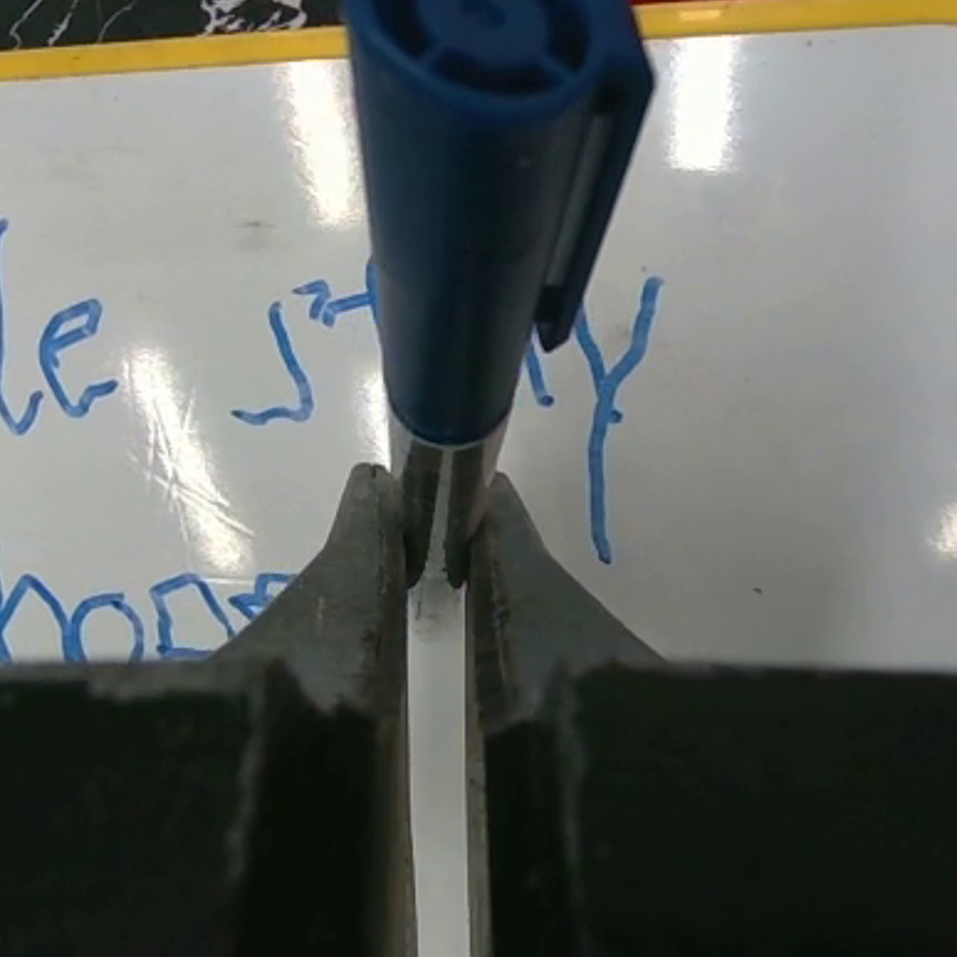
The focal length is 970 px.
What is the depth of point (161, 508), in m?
0.205
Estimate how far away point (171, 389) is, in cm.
20.1
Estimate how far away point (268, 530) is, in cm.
19.7
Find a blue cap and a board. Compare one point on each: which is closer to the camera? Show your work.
Blue cap: at (503, 80), depth ≈ 4.8 cm
Board: at (18, 387), depth ≈ 21.4 cm
Comparison: 4.8 < 21.4
Answer: blue cap
